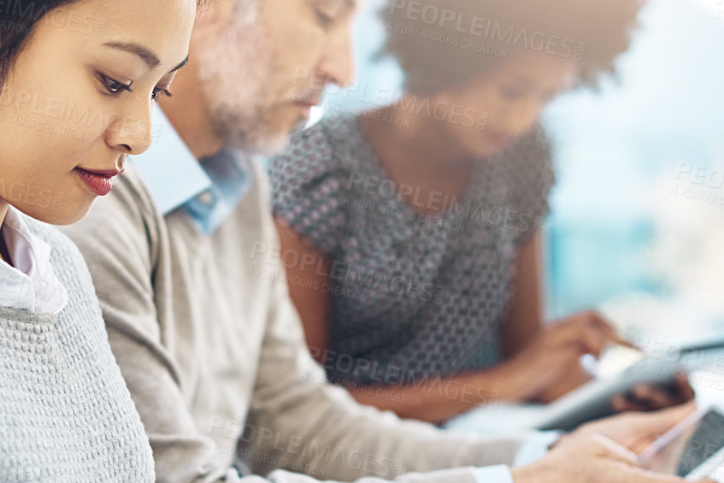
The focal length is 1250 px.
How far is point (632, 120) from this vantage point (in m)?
4.07

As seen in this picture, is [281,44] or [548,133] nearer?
[281,44]

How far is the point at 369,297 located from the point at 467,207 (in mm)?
313

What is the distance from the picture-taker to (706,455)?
1.47 m

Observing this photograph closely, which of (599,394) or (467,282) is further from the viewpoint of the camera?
(467,282)

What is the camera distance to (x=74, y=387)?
3.04 feet

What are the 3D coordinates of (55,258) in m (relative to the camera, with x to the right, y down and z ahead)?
(-0.27, 0.01, 1.08)

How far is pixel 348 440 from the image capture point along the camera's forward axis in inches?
63.7

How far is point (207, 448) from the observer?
4.04ft

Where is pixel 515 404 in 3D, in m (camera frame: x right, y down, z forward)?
(0.28, 0.30, 2.28)

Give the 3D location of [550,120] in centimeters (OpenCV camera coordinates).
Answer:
(52, -34, 351)

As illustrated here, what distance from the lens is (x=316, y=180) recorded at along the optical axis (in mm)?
2263

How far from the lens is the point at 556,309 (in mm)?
4204

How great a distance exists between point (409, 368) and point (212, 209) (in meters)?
0.97

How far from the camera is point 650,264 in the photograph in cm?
412

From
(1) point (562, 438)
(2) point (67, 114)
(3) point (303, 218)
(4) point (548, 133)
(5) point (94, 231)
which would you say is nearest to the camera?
(2) point (67, 114)

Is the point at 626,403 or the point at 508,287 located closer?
the point at 626,403

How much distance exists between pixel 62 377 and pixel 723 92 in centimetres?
349

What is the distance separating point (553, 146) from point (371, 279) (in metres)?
0.64

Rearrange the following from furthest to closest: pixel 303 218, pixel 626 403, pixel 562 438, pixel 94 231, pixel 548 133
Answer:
pixel 548 133, pixel 303 218, pixel 626 403, pixel 562 438, pixel 94 231

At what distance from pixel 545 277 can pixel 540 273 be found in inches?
2.0

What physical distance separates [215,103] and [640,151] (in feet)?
8.93

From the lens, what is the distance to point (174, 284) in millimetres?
1403
